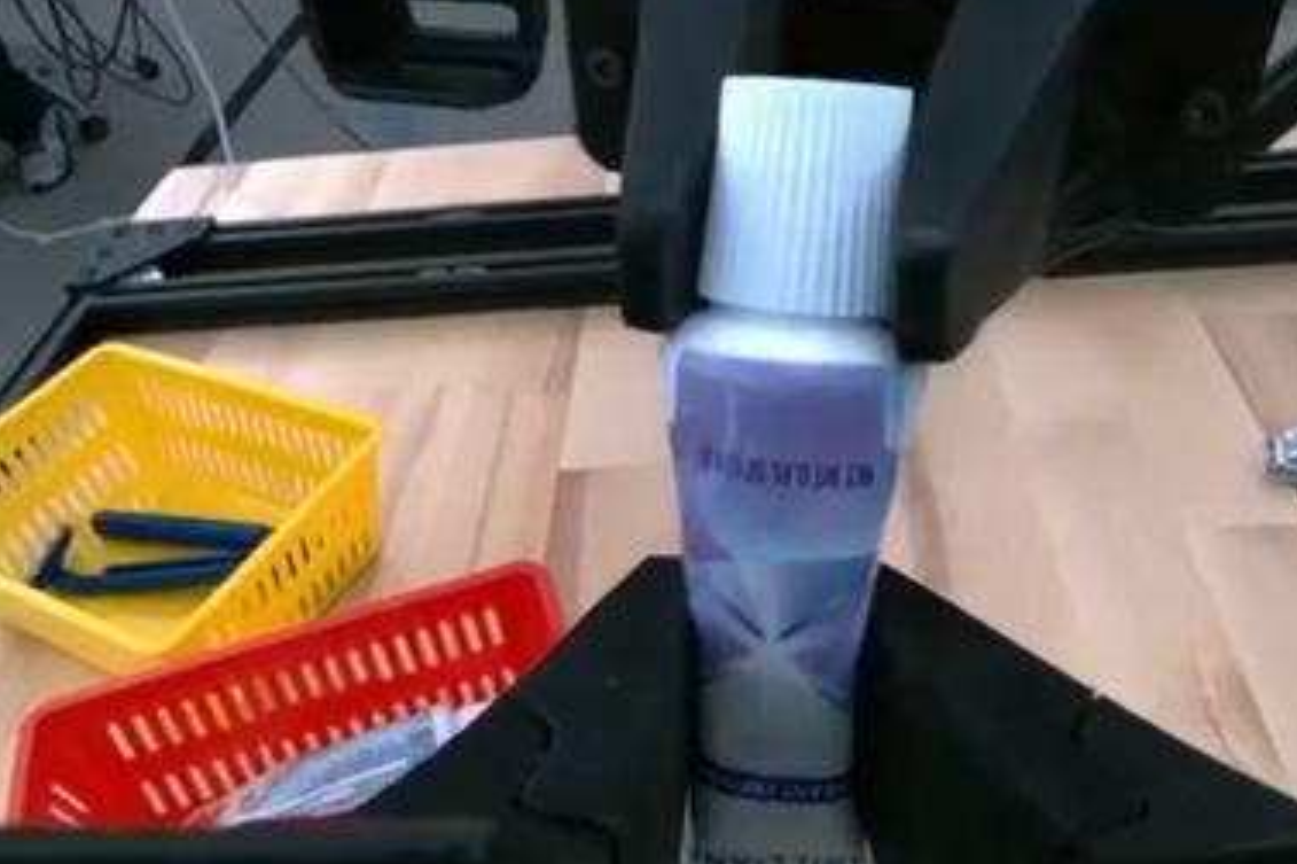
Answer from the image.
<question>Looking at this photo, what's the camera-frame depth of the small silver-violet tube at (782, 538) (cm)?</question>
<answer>8.7 cm</answer>
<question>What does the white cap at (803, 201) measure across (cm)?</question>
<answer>1.4 cm</answer>
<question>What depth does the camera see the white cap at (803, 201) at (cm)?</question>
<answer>8.4 cm</answer>
